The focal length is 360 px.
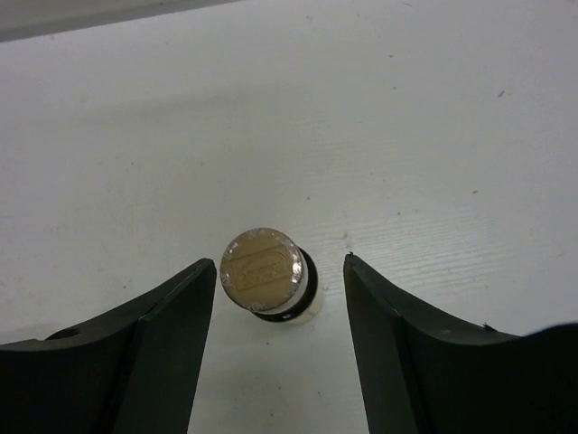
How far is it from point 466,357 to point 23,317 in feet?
1.078

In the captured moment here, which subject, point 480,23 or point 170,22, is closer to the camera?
point 480,23

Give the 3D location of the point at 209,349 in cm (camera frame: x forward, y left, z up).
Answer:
(25.7, 5.8, -9.4)

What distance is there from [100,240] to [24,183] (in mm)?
91

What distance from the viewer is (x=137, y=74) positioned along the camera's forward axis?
0.322 meters

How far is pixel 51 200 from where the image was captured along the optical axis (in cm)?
29.6

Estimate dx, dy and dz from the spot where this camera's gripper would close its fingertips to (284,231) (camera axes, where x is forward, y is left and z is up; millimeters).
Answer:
(126, -1, 11)

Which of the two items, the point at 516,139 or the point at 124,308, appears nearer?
the point at 124,308

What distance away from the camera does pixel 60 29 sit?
342 millimetres

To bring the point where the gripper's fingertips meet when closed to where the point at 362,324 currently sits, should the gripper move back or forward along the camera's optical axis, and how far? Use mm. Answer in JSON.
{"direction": "back", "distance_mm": 38}

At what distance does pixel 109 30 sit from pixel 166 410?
1.204ft

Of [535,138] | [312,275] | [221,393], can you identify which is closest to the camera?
[312,275]

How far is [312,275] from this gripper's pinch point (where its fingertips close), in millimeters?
18

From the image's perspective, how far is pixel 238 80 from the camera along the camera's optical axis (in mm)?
313

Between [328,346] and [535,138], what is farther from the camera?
[535,138]

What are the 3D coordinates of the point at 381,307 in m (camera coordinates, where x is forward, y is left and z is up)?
(0.090, -0.023, -0.022)

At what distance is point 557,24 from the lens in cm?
30.5

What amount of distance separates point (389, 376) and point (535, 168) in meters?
0.267

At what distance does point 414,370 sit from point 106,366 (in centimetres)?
5.6

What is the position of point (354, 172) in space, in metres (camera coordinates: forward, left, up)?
(0.284, -0.051, 0.038)

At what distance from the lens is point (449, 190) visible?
0.274 m

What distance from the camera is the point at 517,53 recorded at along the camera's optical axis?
301mm

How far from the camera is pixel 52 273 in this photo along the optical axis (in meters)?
0.280

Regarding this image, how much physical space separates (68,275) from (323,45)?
0.289 metres

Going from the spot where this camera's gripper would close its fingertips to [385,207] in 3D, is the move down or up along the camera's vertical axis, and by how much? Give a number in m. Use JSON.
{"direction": "up", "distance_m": 0.029}

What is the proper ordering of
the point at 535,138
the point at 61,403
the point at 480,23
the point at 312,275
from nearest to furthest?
the point at 61,403, the point at 312,275, the point at 535,138, the point at 480,23

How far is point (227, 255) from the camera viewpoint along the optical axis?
11.8 centimetres
